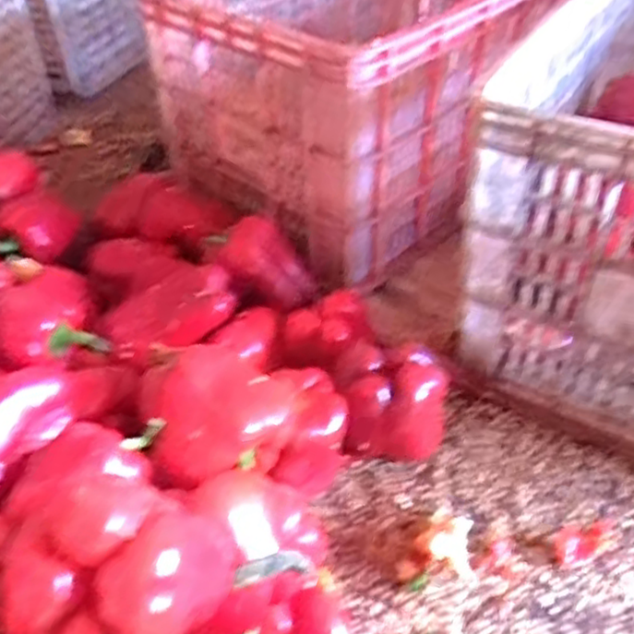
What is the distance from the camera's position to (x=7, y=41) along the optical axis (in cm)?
97.3

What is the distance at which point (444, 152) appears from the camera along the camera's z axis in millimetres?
796

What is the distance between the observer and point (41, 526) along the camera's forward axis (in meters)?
0.356

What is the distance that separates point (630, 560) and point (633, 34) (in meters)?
0.659

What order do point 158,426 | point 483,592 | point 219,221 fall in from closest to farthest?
point 158,426
point 483,592
point 219,221

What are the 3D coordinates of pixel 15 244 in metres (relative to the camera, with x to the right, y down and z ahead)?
(-0.341, -0.083, 0.795)

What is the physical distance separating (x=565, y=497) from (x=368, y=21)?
858 mm

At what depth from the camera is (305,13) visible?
1.025 metres

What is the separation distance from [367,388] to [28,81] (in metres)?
0.742

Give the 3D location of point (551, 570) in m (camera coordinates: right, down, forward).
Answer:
(0.189, 0.204, 0.574)

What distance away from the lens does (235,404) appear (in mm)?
518

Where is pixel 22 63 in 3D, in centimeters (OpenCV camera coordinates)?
(-42.5, -36.6, 100.8)

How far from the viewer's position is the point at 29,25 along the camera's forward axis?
1.010 metres

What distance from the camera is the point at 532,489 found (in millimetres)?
633

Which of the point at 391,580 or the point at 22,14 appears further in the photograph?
the point at 22,14

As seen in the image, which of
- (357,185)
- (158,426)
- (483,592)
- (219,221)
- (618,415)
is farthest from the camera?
(219,221)

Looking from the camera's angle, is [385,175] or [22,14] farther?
[22,14]

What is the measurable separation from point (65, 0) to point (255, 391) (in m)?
0.796

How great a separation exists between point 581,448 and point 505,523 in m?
0.112

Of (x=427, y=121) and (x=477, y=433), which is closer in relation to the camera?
(x=477, y=433)

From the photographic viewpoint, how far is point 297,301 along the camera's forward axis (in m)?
0.729

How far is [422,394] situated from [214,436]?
20.2 cm

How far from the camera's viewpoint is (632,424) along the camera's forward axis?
2.084ft
